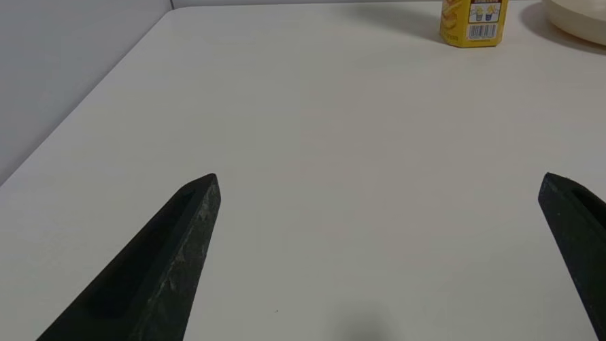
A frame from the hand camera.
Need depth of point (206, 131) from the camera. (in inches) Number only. 14.9
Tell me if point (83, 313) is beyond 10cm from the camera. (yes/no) No.
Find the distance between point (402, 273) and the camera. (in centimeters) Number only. 24.8
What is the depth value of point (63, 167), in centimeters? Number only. 35.4
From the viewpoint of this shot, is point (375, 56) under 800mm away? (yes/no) Yes.
